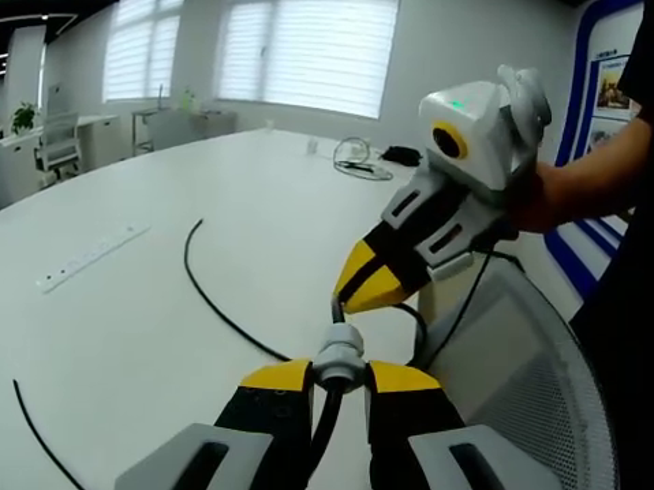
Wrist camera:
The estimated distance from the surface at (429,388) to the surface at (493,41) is 2.65m.
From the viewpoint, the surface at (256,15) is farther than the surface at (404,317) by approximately 1.74m.
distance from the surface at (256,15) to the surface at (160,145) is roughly 1.95m
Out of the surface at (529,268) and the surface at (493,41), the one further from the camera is the surface at (529,268).
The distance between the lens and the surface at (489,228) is 0.17m.
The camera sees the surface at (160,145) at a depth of 1.38m.
